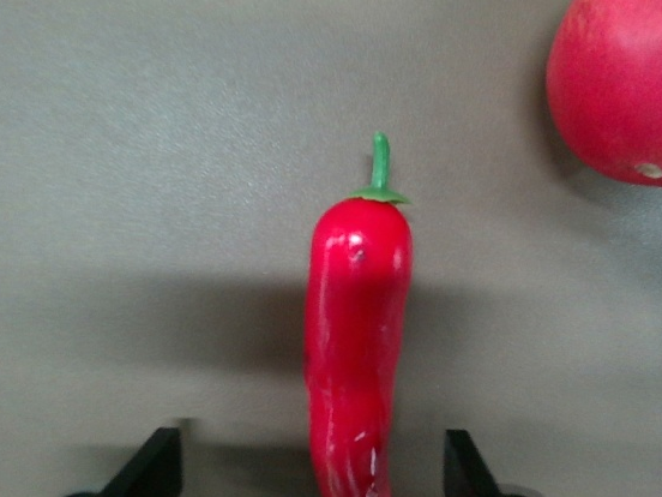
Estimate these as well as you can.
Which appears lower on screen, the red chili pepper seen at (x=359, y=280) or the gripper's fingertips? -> The gripper's fingertips.
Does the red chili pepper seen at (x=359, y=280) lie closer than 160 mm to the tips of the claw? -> Yes.
